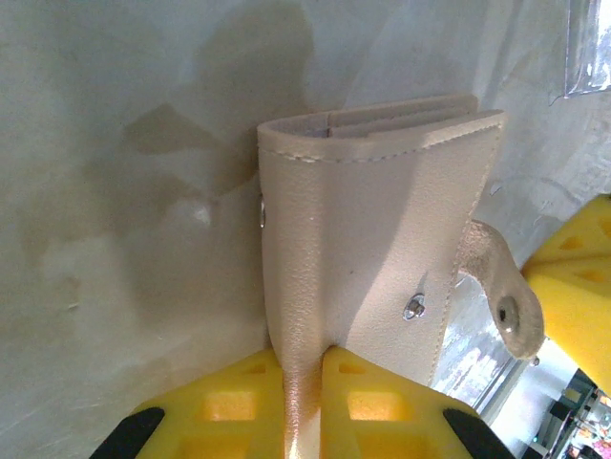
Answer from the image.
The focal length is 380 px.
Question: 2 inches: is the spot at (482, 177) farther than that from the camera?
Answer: Yep.

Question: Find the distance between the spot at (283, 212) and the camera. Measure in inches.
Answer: In camera coordinates, the spot at (283, 212) has a depth of 3 inches.

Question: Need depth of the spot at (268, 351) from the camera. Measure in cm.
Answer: The z-distance from the camera to the spot at (268, 351) is 9 centimetres.

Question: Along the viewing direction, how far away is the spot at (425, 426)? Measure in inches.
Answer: The camera sees the spot at (425, 426) at a depth of 2 inches.

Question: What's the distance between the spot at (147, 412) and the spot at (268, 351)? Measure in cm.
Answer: The 3D distance between the spot at (147, 412) and the spot at (268, 351) comes to 3 centimetres.

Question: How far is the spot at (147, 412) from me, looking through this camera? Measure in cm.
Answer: The spot at (147, 412) lies at roughly 6 centimetres from the camera.

